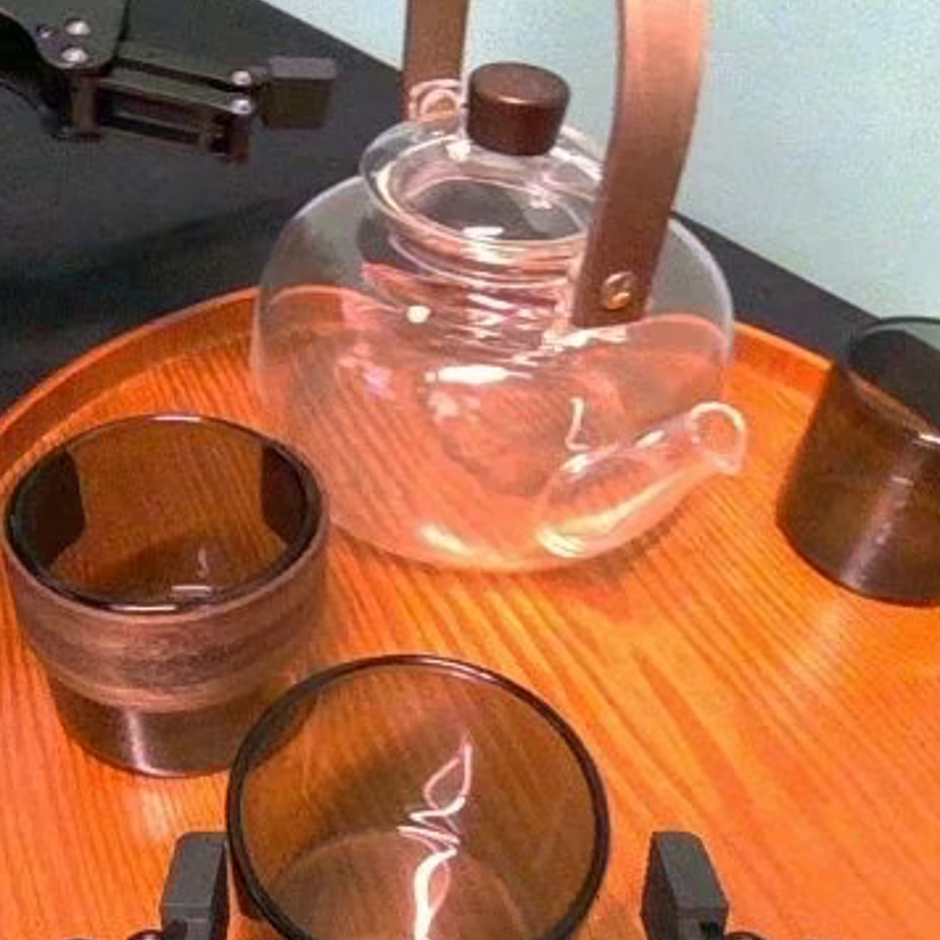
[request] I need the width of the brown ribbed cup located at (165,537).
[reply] around 6.4 centimeters
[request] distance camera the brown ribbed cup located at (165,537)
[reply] around 27.5 centimeters
